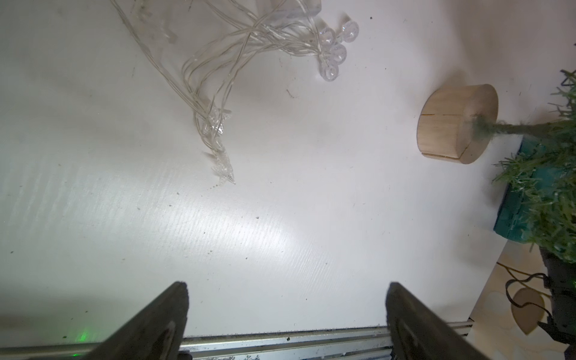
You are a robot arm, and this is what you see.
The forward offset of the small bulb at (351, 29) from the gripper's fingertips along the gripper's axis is 18.1 centimetres.
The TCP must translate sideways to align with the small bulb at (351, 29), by 6.4 centimetres to the right.
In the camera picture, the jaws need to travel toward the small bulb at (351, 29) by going up.
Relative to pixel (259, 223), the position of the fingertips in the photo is lower.
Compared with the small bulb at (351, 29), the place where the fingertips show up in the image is lower.
